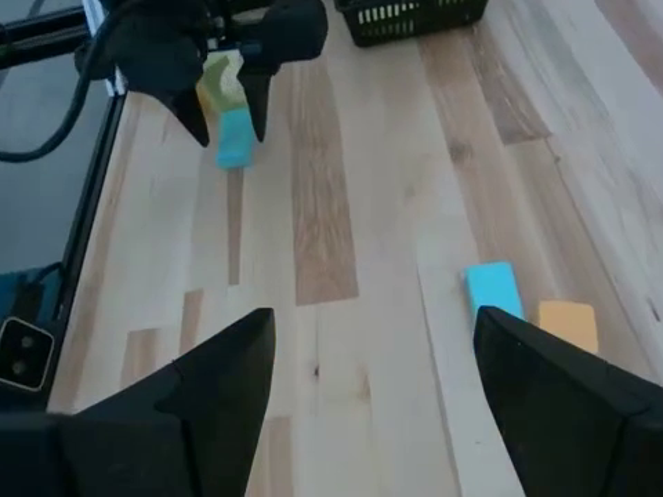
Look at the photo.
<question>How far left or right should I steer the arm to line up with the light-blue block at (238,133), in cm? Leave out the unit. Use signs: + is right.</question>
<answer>-10.0</answer>
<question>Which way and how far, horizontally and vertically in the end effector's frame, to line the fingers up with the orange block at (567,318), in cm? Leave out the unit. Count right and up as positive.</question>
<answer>(12.0, -6.7)</answer>
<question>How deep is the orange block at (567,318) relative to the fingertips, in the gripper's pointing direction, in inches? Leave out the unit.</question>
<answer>5.0</answer>
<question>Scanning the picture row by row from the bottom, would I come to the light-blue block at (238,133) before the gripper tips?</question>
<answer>no</answer>
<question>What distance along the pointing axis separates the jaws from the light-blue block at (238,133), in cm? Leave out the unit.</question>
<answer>32.1</answer>
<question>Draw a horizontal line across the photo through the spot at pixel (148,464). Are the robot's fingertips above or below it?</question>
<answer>above</answer>
